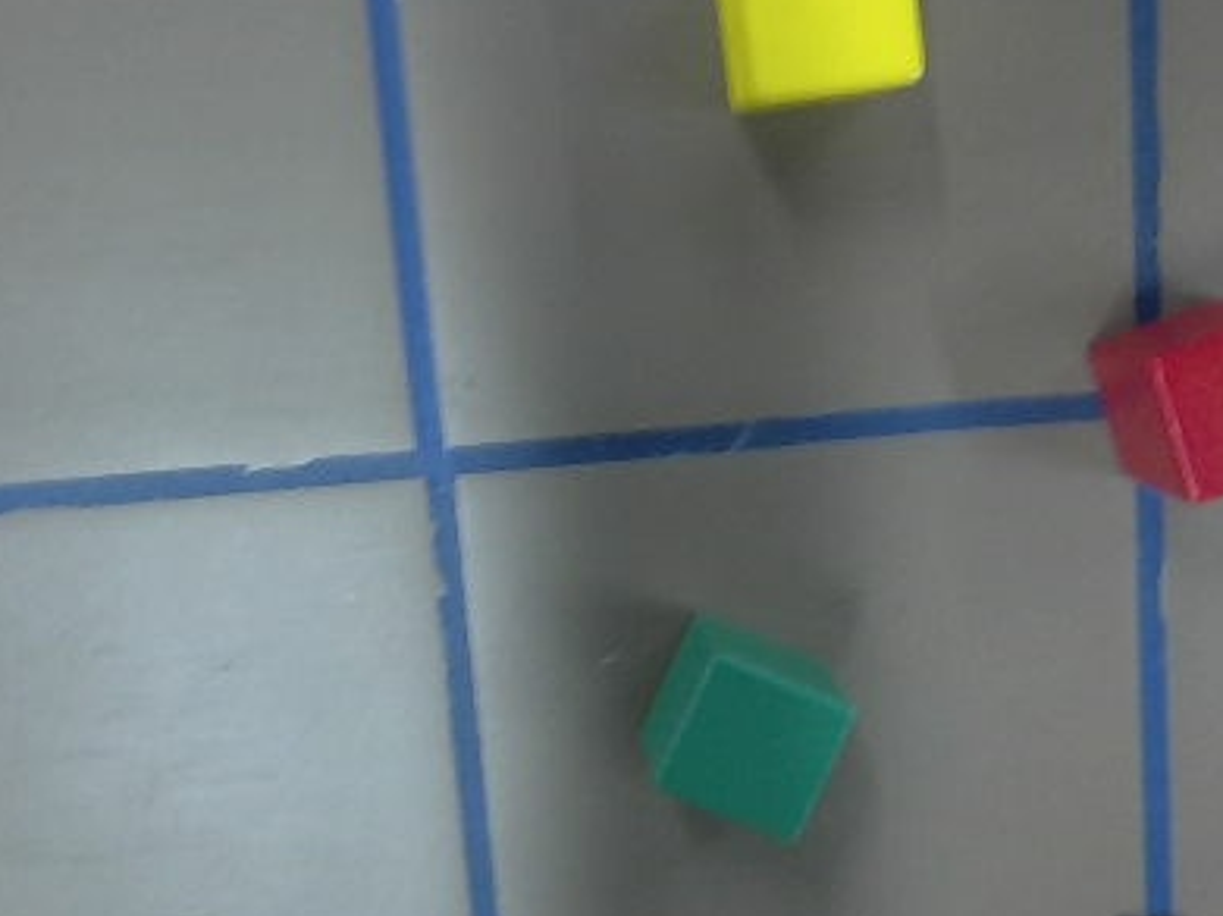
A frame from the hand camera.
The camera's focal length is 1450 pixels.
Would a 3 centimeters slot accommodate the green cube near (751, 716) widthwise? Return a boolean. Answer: false
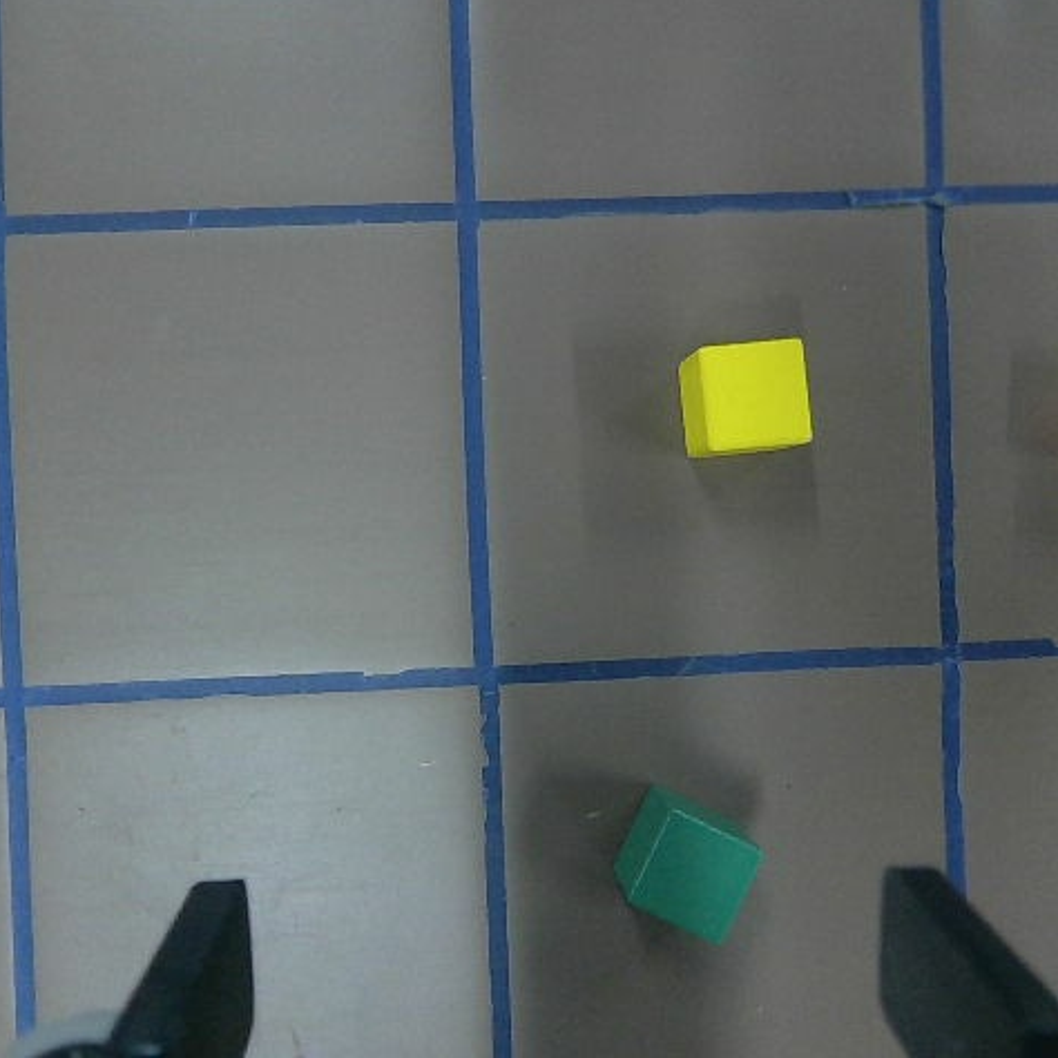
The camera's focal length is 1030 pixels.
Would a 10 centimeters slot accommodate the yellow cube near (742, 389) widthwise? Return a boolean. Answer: true
